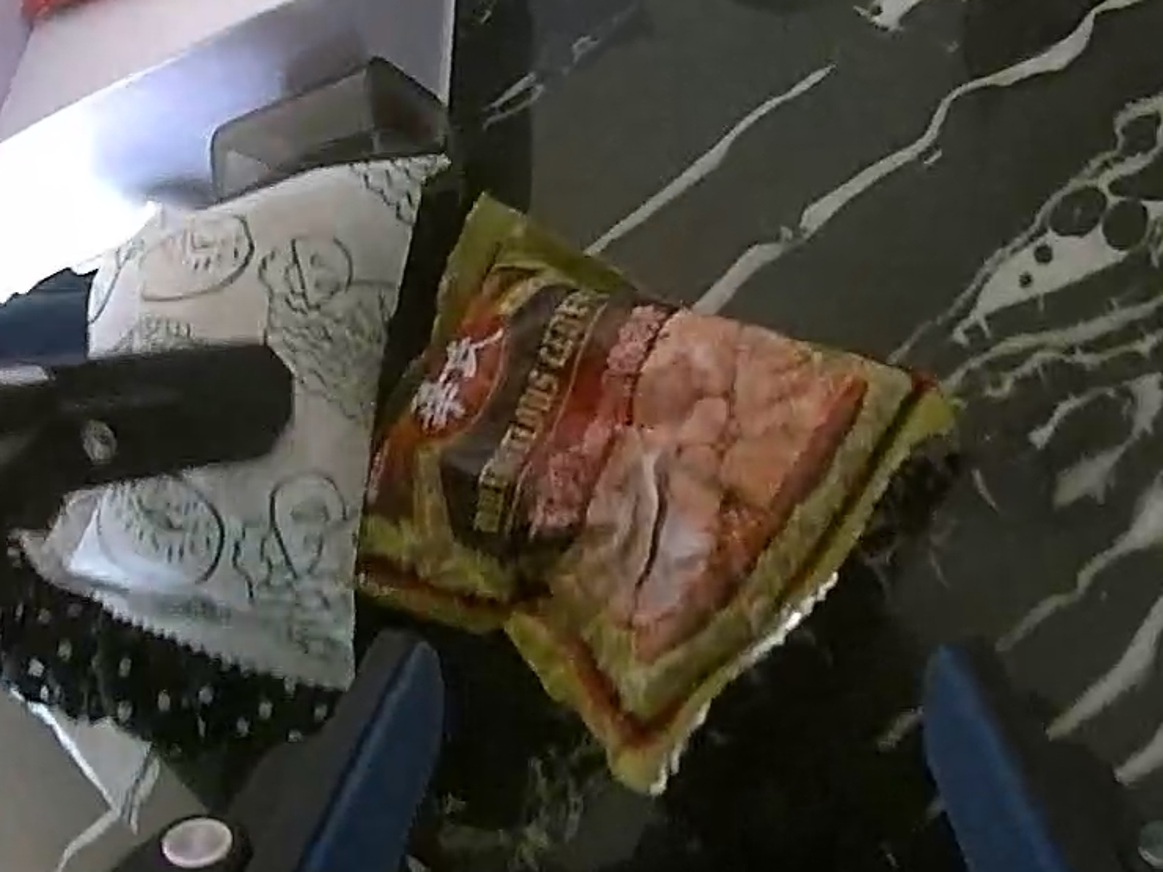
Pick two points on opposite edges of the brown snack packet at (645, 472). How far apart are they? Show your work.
True size ≈ 6.5 cm
Edges: (554, 693), (710, 316)
Apparent size = √((710 − 554)² + (693 − 316)²) = 408 px
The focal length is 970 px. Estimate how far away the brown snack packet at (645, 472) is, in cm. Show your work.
Distance from the camera = focal length × true size ÷ apparent size = 970 × 6.5 ÷ 408 = 15.5 cm
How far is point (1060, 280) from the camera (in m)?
0.160
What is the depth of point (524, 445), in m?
0.156
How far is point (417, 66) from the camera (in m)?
0.204
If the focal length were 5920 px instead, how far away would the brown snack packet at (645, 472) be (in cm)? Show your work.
Distance from the camera = focal length × true size ÷ apparent size = 5920 × 6.5 ÷ 408 = 94.3 cm
